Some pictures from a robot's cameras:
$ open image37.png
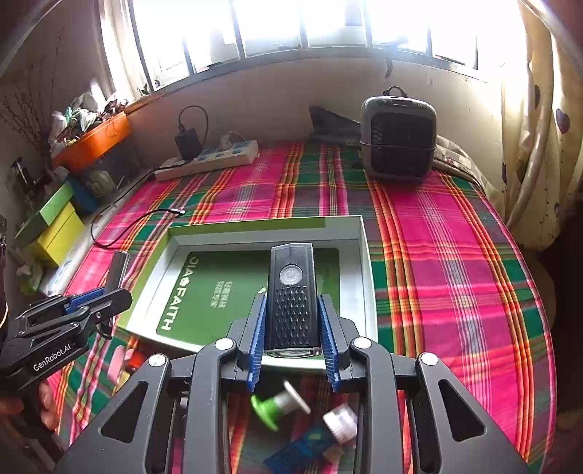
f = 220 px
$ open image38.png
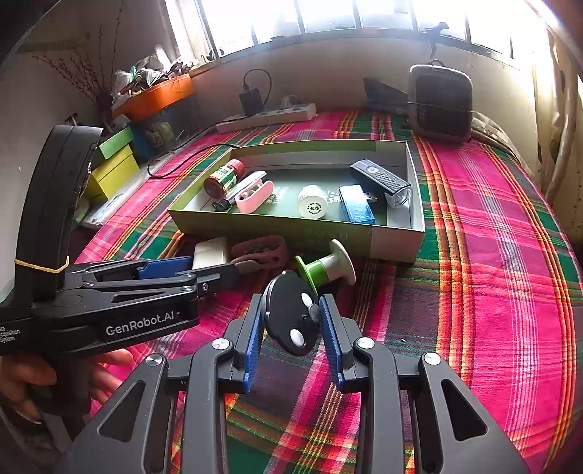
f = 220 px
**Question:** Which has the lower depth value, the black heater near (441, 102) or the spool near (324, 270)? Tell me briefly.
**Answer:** The spool is nearer.

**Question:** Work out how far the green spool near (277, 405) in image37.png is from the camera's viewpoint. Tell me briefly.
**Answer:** Its depth is about 12.6 cm.

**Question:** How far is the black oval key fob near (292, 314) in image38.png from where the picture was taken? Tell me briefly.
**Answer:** I'd estimate 10.7 cm.

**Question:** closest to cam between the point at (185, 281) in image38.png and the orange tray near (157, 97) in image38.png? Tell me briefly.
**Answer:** The point at (185, 281) in image38.png, by the look of it.

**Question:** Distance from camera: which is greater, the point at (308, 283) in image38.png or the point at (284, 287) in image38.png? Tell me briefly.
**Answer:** the point at (308, 283) in image38.png

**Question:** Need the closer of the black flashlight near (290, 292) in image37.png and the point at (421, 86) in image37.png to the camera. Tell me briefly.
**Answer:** It's the black flashlight near (290, 292) in image37.png.

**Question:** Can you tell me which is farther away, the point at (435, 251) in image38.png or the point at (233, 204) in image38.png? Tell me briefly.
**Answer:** The point at (233, 204) in image38.png, it's more distant.

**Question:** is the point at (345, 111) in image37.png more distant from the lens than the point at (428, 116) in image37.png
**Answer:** Yep.

